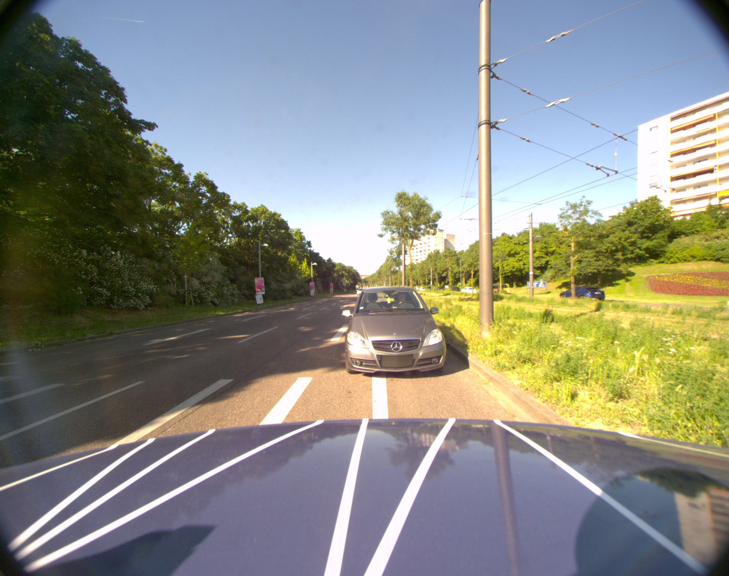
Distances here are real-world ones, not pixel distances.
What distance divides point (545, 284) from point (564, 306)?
26431 mm

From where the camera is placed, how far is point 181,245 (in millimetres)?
18826

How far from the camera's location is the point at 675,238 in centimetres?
3561

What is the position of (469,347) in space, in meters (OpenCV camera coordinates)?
(2.44, 1.33, 6.01)

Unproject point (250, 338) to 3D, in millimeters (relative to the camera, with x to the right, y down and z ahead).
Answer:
(-4133, 1703, 9141)

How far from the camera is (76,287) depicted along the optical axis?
41.9 ft

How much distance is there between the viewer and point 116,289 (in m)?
14.1

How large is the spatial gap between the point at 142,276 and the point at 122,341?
9696mm

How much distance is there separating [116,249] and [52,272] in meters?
5.38

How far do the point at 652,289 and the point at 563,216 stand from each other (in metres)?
21.5

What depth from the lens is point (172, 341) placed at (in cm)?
927

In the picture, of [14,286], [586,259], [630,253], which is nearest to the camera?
[14,286]

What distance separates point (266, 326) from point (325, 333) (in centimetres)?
409

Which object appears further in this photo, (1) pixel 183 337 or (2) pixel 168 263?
(2) pixel 168 263

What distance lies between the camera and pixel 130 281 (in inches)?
622

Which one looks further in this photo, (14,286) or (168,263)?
(168,263)

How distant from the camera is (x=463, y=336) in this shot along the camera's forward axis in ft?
21.0

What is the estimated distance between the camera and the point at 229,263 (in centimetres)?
2738

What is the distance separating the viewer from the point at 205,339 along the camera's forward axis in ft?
30.5

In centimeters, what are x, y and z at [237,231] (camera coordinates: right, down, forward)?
(-1323, -605, 2630)

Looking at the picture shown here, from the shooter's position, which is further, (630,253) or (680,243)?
(630,253)

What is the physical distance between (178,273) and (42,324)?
10.3 meters

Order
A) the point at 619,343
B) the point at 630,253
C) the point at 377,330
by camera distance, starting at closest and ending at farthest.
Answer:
1. the point at 377,330
2. the point at 619,343
3. the point at 630,253
